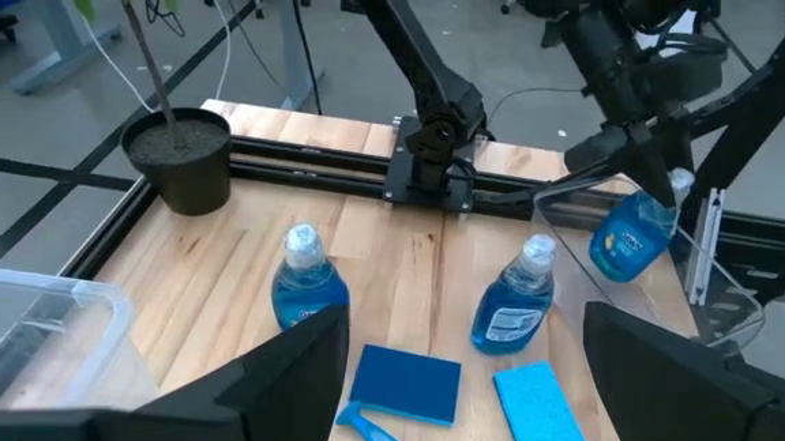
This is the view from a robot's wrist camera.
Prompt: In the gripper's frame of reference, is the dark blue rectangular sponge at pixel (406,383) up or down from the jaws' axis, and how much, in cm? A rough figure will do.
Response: 22 cm down

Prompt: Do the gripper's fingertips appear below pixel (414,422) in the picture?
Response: no

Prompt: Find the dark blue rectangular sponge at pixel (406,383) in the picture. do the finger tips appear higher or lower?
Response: higher

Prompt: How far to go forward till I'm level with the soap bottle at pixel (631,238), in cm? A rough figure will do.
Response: 37 cm

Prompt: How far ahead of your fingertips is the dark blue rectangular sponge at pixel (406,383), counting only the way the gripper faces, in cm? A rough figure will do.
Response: 28 cm

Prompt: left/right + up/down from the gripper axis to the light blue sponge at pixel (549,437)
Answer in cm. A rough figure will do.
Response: 10 cm right, then 26 cm down

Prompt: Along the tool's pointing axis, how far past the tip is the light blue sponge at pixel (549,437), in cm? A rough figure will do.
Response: 24 cm

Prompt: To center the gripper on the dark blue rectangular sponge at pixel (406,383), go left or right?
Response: left

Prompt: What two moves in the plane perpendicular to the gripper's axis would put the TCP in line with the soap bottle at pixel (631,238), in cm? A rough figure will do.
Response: 22 cm right, then 10 cm down

